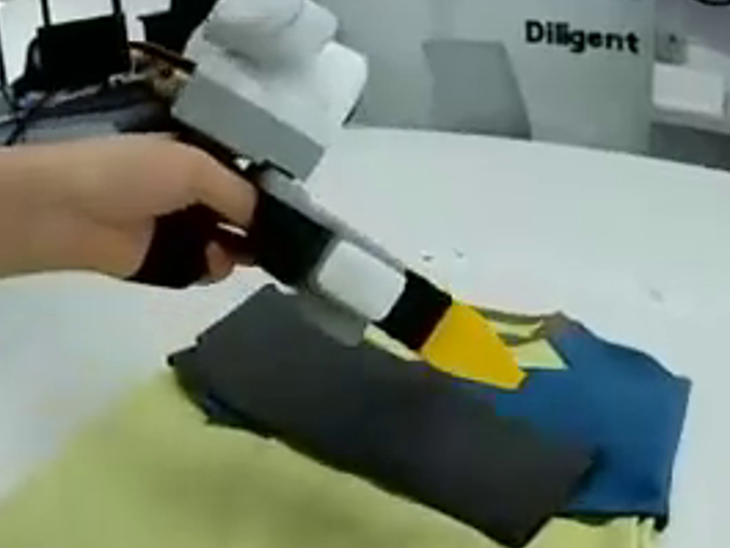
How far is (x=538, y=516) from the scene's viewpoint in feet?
0.89

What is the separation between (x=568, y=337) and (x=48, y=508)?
0.38 metres

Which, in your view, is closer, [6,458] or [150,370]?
[6,458]

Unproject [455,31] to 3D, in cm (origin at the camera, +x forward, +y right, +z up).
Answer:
(255.7, 44.4, 114.2)

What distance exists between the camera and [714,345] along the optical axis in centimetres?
41.2

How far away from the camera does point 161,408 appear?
0.37 m

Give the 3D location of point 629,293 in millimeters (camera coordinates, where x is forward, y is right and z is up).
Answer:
(498, 245, -15)

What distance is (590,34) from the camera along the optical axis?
233.4 centimetres

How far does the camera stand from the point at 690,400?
0.35 metres

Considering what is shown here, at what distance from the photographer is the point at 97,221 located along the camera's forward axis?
20.9cm

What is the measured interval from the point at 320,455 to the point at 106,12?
465.7 centimetres

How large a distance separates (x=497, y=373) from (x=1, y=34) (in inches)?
235.58

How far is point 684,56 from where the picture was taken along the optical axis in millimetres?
1867

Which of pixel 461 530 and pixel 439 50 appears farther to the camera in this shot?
pixel 439 50

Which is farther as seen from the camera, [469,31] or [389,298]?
[469,31]

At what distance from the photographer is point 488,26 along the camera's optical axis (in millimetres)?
2497

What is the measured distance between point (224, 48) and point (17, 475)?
0.29 metres

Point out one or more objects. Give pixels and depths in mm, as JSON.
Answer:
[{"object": "dark grey sleeve", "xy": [387, 408], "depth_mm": 357}]
